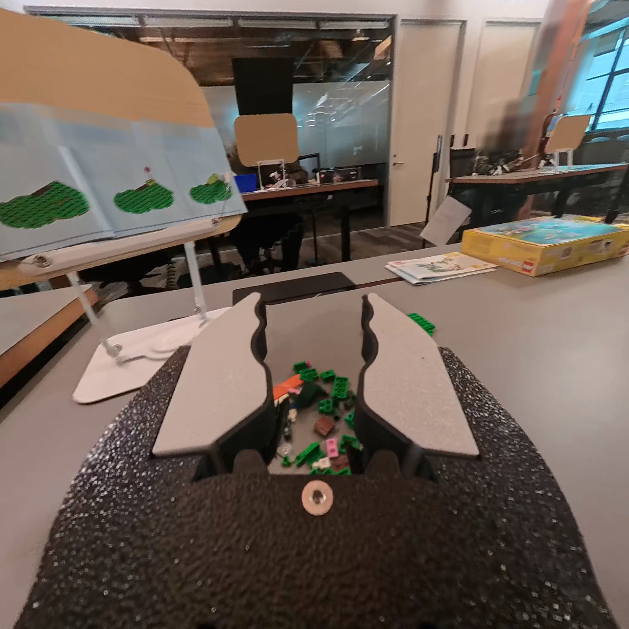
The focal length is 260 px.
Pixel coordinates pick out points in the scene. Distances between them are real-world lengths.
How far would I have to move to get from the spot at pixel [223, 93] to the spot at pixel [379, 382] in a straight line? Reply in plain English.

approx 4.08 m

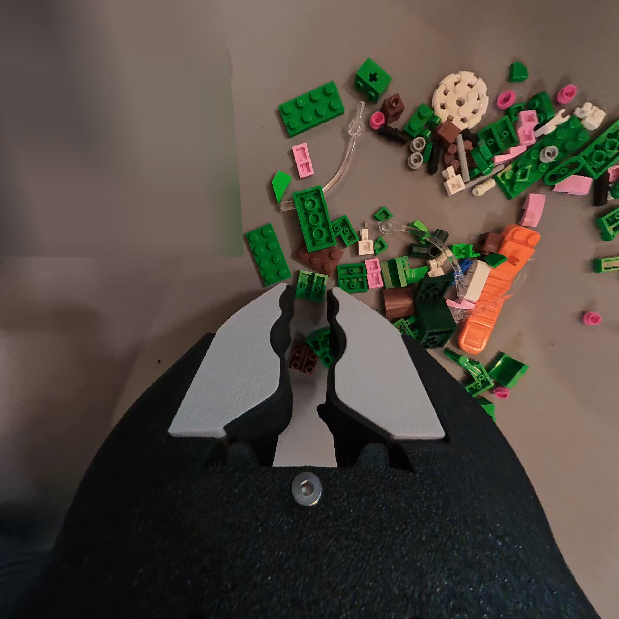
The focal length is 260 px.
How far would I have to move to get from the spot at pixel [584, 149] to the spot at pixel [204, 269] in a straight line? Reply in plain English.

approx 0.22 m

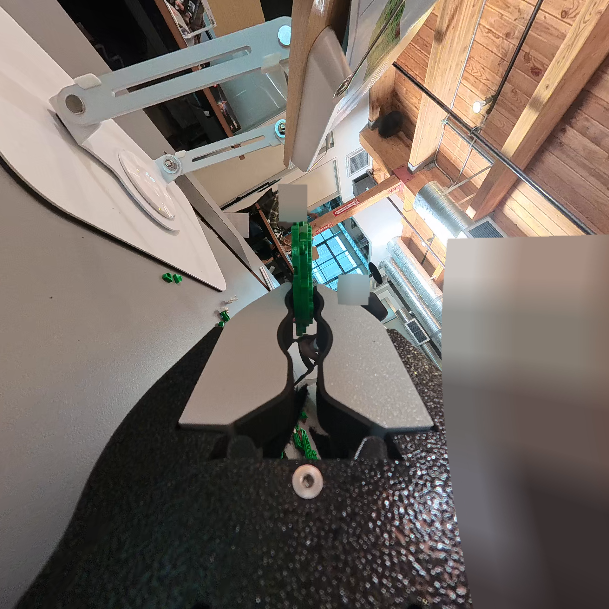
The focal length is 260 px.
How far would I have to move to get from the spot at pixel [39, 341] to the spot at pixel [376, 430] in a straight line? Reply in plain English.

approx 0.12 m

